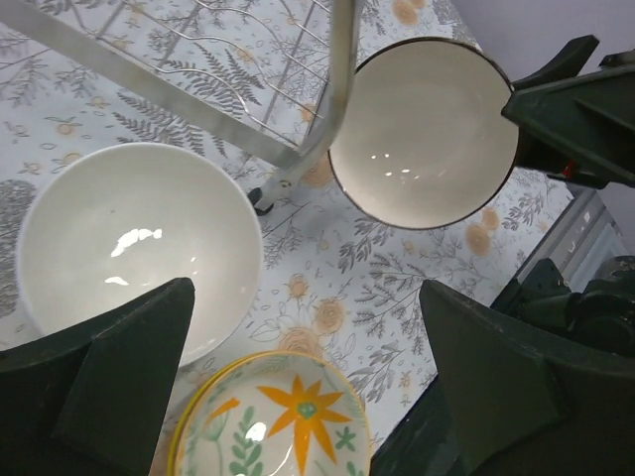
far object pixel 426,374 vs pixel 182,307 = Pixel 426,374
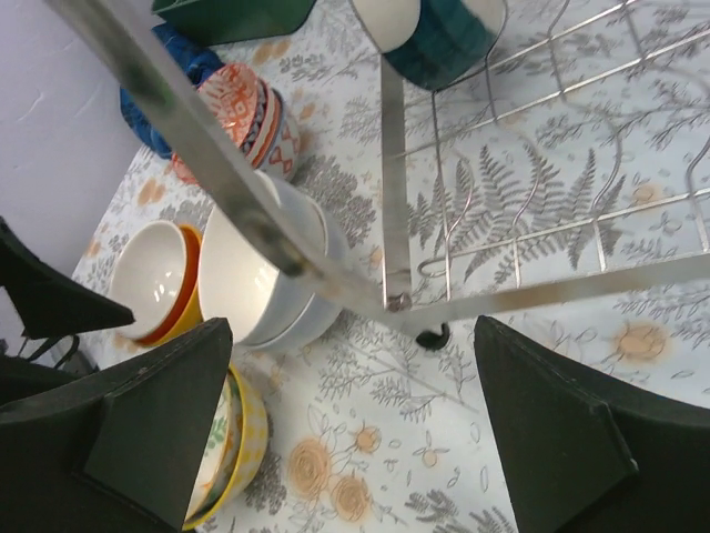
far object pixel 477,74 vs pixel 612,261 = Pixel 477,74
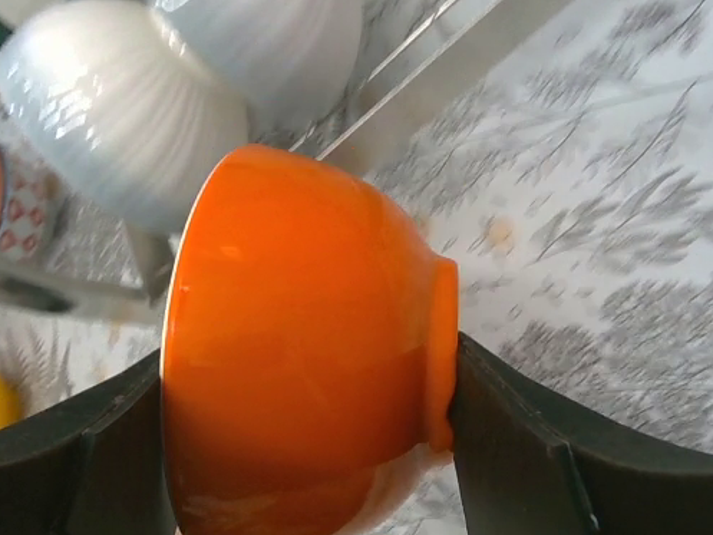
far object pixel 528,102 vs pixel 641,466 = Pixel 528,102
